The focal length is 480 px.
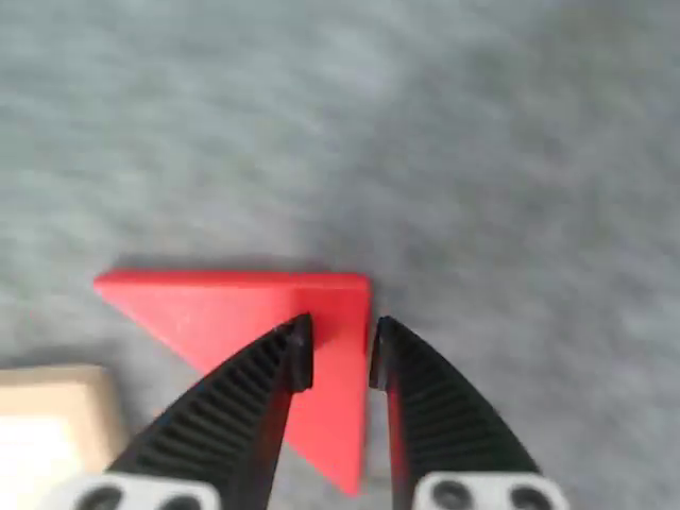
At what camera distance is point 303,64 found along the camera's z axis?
0.105m

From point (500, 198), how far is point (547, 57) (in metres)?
0.031

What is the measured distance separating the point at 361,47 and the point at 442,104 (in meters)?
0.022

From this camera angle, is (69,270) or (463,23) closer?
(463,23)

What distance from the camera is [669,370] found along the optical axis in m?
0.129

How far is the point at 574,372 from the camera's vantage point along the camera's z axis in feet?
0.425

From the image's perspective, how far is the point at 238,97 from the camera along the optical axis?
0.108 metres

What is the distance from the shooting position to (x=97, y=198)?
11.6 cm

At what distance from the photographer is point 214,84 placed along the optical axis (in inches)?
4.20

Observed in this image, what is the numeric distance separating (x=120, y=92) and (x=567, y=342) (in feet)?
0.410

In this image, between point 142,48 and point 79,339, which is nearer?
point 142,48

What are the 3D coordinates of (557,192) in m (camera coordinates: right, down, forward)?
(0.052, -0.013, 0.113)

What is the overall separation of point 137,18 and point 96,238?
0.171ft

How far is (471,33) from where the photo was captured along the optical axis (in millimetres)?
102

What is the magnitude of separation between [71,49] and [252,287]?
0.065 m

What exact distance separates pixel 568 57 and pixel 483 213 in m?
0.037

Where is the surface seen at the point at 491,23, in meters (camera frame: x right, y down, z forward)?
(0.033, -0.047, 0.101)

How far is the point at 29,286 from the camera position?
0.408ft

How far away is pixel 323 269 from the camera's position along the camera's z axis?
121 mm

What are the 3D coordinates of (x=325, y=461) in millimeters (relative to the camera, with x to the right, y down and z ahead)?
(-3, 59, 135)
